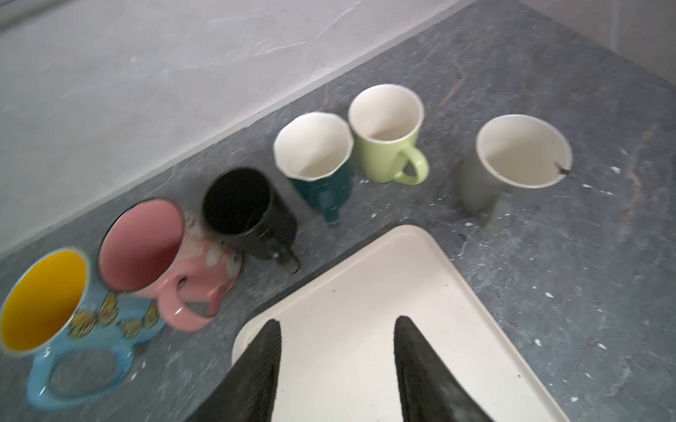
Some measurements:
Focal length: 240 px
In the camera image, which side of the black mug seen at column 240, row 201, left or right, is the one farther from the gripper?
left
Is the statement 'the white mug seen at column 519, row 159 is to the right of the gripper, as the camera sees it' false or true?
true
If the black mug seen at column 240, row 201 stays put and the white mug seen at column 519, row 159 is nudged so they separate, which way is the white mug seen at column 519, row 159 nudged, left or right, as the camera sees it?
right
